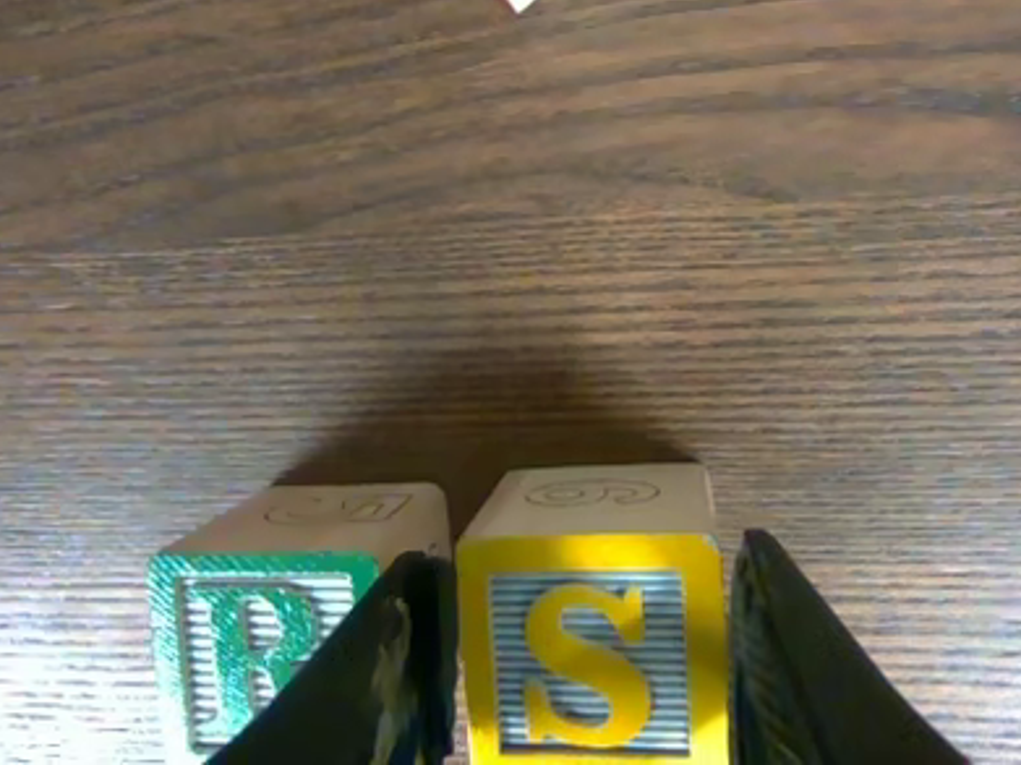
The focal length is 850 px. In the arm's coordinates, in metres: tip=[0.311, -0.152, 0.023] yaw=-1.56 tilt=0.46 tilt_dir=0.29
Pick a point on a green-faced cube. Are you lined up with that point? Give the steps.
Green-faced cube: pixel (262, 580)
Spot straight below the gripper: (554, 596)
Gap right in the picture ≈ -0.036 m
Gap up in the picture ≈ -0.002 m
Picture right, in the arm's axes = (cos(yaw), sin(yaw)) = (cos(-1.56), sin(-1.56)) = (0.011, -1.000)
Picture up, in the arm's axes = (-sin(yaw), cos(yaw)) = (1.000, 0.011)
Move = gap right * picture right + gap up * picture up = -0.036 * (0.011, -1.000) + (-0.002) * (1.000, 0.011) = (-0.002, 0.036) m
Goal = tip + move = (0.311, -0.152) + (-0.002, 0.036) = (0.309, -0.116) m
Length of the move = sqrt((-0.002)^2 + 0.036^2) = 0.036 m
Lined up (within 0.02 m)? 0.036 >= 0.02, so no
